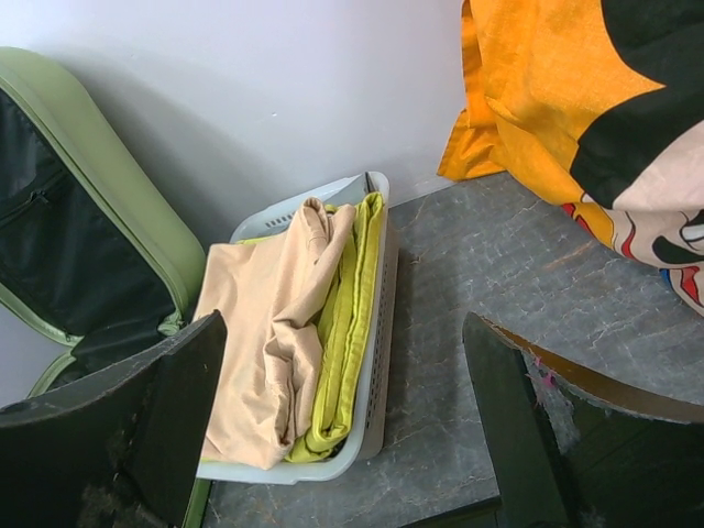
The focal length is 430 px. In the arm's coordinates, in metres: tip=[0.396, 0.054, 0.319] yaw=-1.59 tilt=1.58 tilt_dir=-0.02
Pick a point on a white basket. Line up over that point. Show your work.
White basket: at (370, 378)
Where the gripper would land: (550, 496)
Gap right in the picture ≈ -0.103 m
Gap up in the picture ≈ 0.087 m
Picture right, in the arm's axes = (cos(yaw), sin(yaw)) = (cos(-1.59), sin(-1.59)) = (-0.019, -1.000)
Picture up, in the arm's axes = (-sin(yaw), cos(yaw)) = (1.000, -0.019)
Move = gap right · picture right + gap up · picture up = -0.103 · (-0.019, -1.000) + 0.087 · (1.000, -0.019) = (0.089, 0.101) m
Goal = tip + move = (0.396, 0.054) + (0.089, 0.101) = (0.485, 0.155) m
Distance to move = √(0.089² + 0.101²) = 0.135 m
Lined up already (within 0.02 m)? 0.135 ≥ 0.02, so no
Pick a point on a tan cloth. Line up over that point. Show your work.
Tan cloth: at (267, 286)
Where the gripper would land: (550, 496)
Gap right in the picture ≈ -0.220 m
Gap up in the picture ≈ 0.223 m
Picture right, in the arm's axes = (cos(yaw), sin(yaw)) = (cos(-1.59), sin(-1.59)) = (-0.019, -1.000)
Picture up, in the arm's axes = (-sin(yaw), cos(yaw)) = (1.000, -0.019)
Move = gap right · picture right + gap up · picture up = -0.220 · (-0.019, -1.000) + 0.223 · (1.000, -0.019) = (0.227, 0.216) m
Goal = tip + move = (0.396, 0.054) + (0.227, 0.216) = (0.623, 0.270) m
Distance to move = √(0.227² + 0.216²) = 0.313 m
Lined up already (within 0.02 m)? 0.313 ≥ 0.02, so no
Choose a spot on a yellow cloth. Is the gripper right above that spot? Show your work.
Yellow cloth: at (345, 318)
Where the gripper would land: (550, 496)
Gap right in the picture ≈ -0.114 m
Gap up in the picture ≈ 0.142 m
Picture right, in the arm's axes = (cos(yaw), sin(yaw)) = (cos(-1.59), sin(-1.59)) = (-0.019, -1.000)
Picture up, in the arm's axes = (-sin(yaw), cos(yaw)) = (1.000, -0.019)
Move = gap right · picture right + gap up · picture up = -0.114 · (-0.019, -1.000) + 0.142 · (1.000, -0.019) = (0.144, 0.111) m
Goal = tip + move = (0.396, 0.054) + (0.144, 0.111) = (0.540, 0.165) m
Distance to move = √(0.144² + 0.111²) = 0.182 m
Lined up (within 0.02 m)? 0.182 ≥ 0.02, so no
